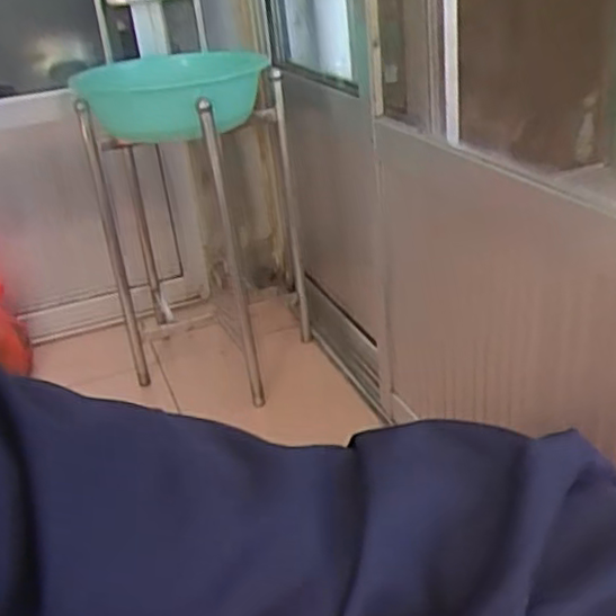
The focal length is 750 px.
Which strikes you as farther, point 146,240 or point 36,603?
point 146,240

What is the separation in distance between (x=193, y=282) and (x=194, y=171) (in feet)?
0.943

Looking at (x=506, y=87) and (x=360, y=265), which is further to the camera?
(x=360, y=265)

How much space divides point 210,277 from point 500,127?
3.932ft

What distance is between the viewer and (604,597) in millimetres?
265

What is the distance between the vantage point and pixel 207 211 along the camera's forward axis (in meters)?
1.953

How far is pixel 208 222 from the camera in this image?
197.4cm

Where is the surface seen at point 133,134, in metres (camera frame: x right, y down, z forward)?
(-0.311, -0.309, 1.336)

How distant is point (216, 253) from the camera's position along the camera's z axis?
200.4cm

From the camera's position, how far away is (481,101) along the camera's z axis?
89.7 centimetres

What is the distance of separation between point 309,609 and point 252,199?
1674 millimetres

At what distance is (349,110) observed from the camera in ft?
4.753

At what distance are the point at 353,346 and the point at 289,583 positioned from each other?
143.0cm

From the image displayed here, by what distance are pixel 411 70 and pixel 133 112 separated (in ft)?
1.690

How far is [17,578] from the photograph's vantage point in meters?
0.214

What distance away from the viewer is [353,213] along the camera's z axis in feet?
5.566

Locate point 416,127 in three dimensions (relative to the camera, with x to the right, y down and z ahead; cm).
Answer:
(15.2, -25.3, 104.8)

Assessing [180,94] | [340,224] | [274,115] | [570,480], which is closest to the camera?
[570,480]

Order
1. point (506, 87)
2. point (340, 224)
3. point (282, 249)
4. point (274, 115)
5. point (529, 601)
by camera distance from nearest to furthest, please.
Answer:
point (529, 601)
point (506, 87)
point (274, 115)
point (340, 224)
point (282, 249)

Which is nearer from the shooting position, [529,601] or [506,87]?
[529,601]

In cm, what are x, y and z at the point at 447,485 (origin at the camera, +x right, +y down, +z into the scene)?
(5.4, 6.9, 29.0)

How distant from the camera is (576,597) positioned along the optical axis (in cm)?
26.6

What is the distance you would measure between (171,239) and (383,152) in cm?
93.5
